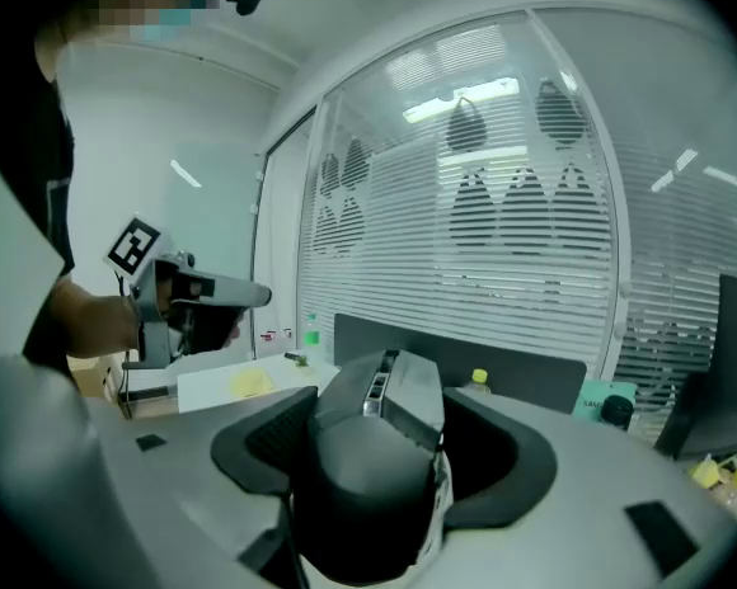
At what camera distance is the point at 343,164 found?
0.81m

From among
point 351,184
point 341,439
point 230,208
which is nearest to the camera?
point 341,439

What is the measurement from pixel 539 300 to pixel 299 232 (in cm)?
102.8

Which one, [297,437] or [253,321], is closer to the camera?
[297,437]

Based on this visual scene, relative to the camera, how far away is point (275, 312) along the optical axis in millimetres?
1695

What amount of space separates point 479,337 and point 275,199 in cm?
175.9

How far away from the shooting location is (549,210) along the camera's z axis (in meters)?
0.34

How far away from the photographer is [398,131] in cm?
61.4

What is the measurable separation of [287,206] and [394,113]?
1227 mm

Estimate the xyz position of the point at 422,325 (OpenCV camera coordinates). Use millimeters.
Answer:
(169, 99, 583)

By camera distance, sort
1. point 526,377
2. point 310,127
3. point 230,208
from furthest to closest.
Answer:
point 230,208 > point 310,127 > point 526,377

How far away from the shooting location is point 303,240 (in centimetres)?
96.4

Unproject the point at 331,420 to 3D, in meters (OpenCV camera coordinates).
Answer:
(-0.019, 0.061, 0.083)

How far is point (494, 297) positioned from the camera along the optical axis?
445 mm

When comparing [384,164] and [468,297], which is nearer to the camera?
[468,297]

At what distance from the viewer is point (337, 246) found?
2.769ft

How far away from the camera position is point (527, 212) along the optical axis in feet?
1.23

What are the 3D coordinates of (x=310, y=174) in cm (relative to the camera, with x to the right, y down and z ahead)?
(-32.5, -65.2, 92.8)

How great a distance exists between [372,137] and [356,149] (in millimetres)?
99

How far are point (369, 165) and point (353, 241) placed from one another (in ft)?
1.10

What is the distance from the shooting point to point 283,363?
797 mm

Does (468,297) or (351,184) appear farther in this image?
(351,184)

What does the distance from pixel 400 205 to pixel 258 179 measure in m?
1.55
